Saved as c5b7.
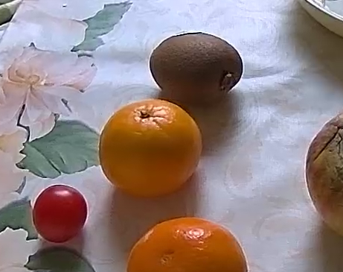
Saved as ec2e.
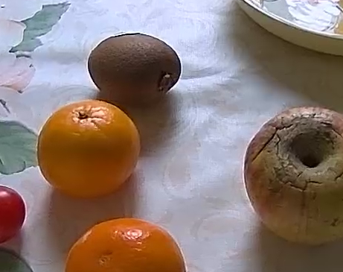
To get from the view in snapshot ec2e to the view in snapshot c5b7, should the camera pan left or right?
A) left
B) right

A

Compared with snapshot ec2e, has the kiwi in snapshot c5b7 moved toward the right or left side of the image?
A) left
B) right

B

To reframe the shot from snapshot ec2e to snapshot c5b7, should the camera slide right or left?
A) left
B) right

A

